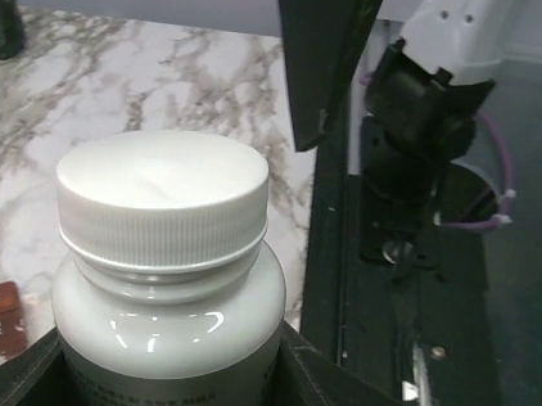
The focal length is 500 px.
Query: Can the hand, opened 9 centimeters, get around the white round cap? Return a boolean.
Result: true
